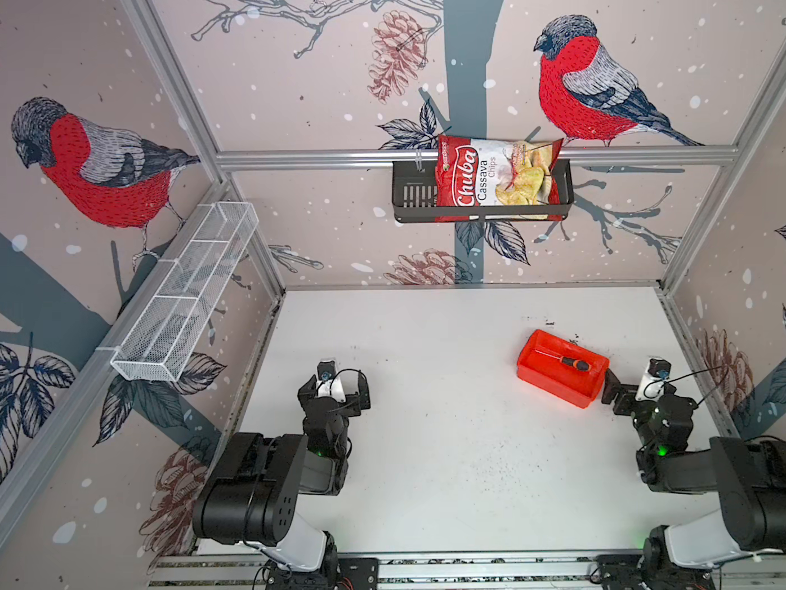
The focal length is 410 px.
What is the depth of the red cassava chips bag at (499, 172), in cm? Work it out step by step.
Edge pixels: (499, 139), (499, 205)
True size ≈ 13.4 cm
Apparent size = 205 − 139 = 66 px
Depth = focal length × true size / apparent size = 410 × 13.4 / 66 = 83.2 cm
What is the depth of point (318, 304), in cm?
122.4
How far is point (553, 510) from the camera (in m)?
0.84
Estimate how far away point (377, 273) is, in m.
1.25
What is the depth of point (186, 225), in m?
0.86
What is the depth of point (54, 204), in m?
0.60
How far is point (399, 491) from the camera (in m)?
0.86
